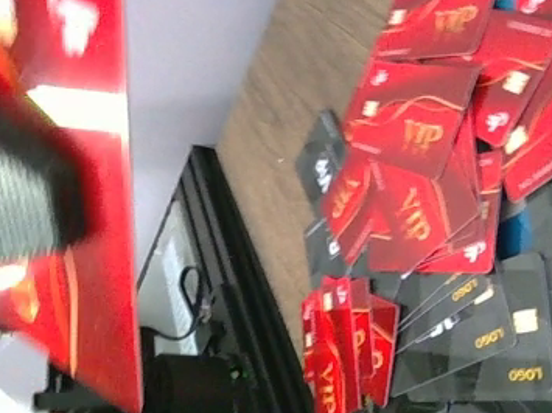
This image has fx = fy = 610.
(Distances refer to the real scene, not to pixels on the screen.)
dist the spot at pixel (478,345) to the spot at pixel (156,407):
0.233 meters
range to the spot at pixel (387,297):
0.324 meters
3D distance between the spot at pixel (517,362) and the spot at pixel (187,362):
0.254 meters
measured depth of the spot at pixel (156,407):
0.408 meters
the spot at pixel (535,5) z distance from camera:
0.278 meters
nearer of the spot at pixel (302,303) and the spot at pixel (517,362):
the spot at pixel (517,362)
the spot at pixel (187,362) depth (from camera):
0.438 meters
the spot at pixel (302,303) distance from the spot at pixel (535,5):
0.221 meters
